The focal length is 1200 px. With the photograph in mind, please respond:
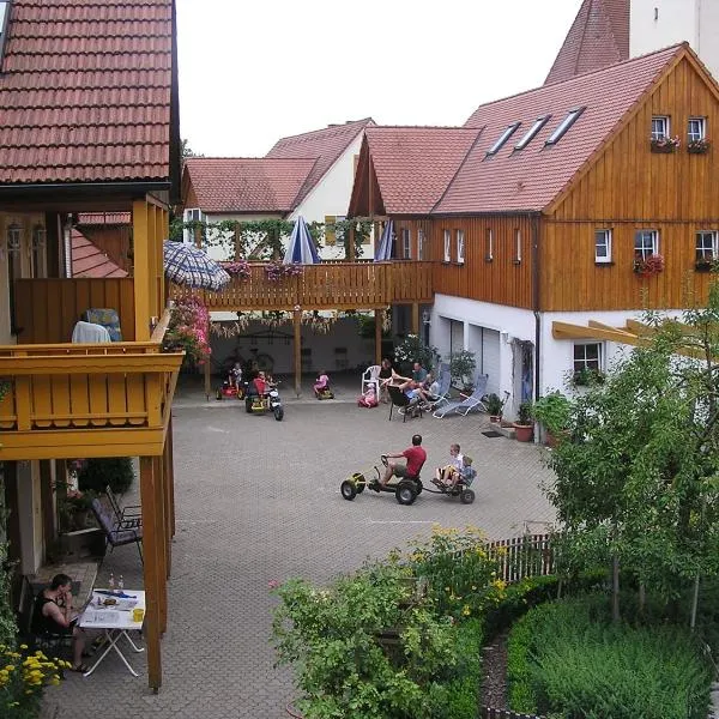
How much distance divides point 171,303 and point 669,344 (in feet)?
26.7

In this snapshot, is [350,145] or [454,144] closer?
[454,144]

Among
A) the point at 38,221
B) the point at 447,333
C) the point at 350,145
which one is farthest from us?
the point at 350,145

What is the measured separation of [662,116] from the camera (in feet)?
90.2

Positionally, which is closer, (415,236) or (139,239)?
(139,239)

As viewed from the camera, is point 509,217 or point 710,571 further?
point 509,217

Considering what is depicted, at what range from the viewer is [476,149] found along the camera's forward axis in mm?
36469

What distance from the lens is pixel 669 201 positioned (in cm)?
2786

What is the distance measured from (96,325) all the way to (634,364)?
602 centimetres

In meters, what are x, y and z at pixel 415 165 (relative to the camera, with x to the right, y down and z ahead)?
(1.71, -5.96, 36.81)

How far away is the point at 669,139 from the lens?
27.4m

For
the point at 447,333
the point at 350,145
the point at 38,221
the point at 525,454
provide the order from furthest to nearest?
the point at 350,145
the point at 447,333
the point at 525,454
the point at 38,221

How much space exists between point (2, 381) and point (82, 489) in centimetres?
913

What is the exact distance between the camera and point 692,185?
1102 inches

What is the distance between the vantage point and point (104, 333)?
43.5ft

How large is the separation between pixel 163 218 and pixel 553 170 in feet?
40.0

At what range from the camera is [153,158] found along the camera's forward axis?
1233 centimetres

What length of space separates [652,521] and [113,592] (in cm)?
628

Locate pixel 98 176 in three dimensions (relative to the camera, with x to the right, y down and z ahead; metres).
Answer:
(-2.64, -1.85, 12.12)

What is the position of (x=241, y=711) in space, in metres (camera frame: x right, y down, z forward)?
(-1.25, 3.73, 12.69)

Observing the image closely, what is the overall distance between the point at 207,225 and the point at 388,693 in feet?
81.6

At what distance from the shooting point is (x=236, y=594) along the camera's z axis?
653 inches

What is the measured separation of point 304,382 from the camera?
36.4 metres
